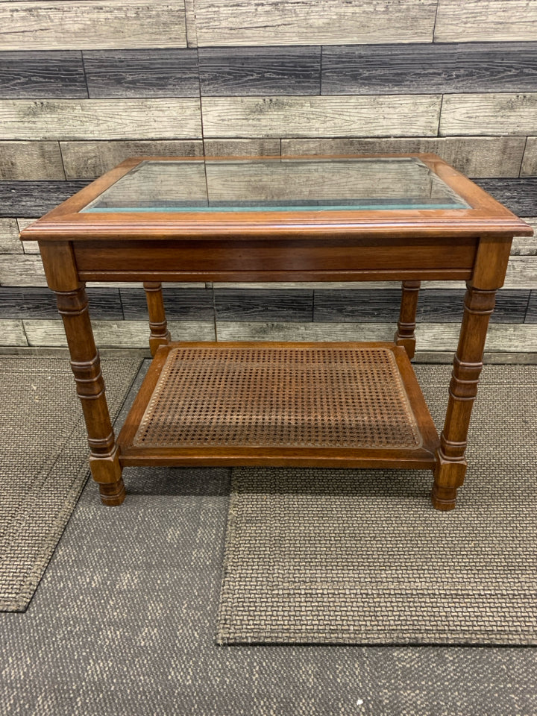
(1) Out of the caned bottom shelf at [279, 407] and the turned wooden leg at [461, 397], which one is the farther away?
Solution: The caned bottom shelf is deeper.
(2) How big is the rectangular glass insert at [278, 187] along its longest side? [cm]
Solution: It comes to about 55.7 centimeters.
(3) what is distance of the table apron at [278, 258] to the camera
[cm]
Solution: Around 101.3 centimeters.
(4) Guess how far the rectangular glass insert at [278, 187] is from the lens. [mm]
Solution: 1132 millimeters.
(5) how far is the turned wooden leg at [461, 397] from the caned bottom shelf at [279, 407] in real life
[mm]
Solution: Approximately 334 millimeters.
